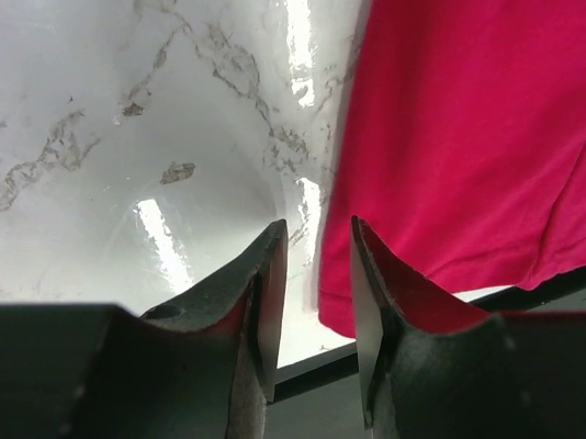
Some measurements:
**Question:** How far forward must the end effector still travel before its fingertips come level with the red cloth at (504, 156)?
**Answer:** Around 1.3 in.

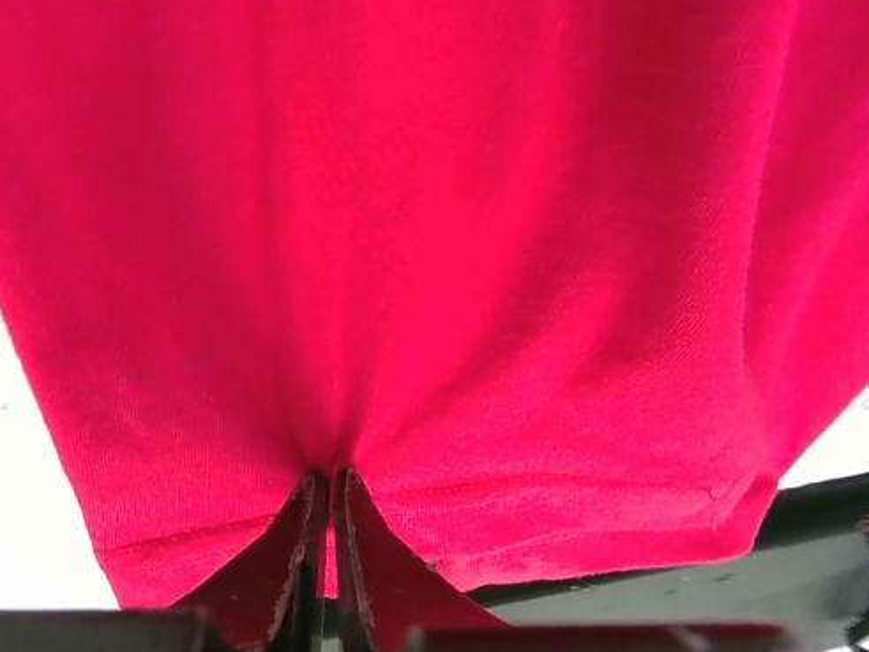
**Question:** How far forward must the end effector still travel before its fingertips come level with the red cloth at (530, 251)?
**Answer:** Around 0.7 in.

